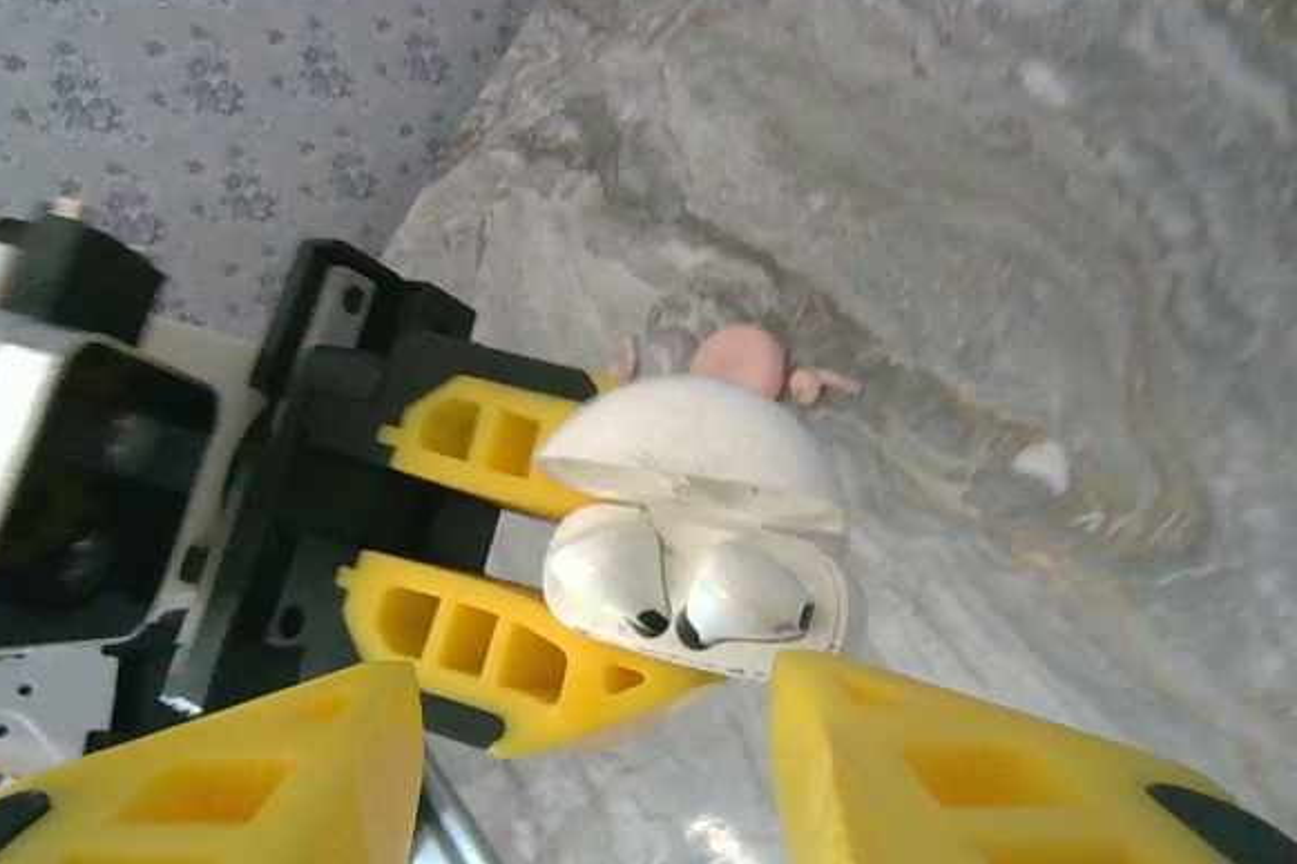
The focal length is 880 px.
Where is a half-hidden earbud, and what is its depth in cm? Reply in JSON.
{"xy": [744, 599], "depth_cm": 11.8}
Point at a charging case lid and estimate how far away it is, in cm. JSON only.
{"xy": [704, 445], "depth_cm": 11.7}
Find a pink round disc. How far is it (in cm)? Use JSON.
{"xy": [740, 353], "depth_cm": 42.6}
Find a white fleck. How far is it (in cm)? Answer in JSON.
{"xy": [1041, 81], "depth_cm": 39.6}
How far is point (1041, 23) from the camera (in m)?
0.408
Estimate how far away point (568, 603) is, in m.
0.131
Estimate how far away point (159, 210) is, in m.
0.658
